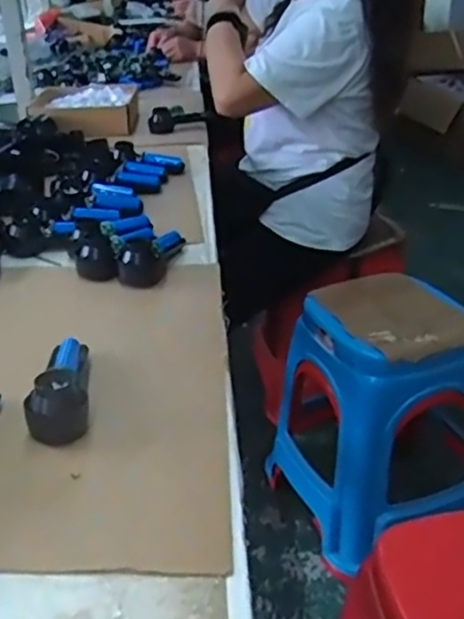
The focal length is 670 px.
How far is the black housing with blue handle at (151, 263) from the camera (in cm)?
92.9
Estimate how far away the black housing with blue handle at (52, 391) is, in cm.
68.0
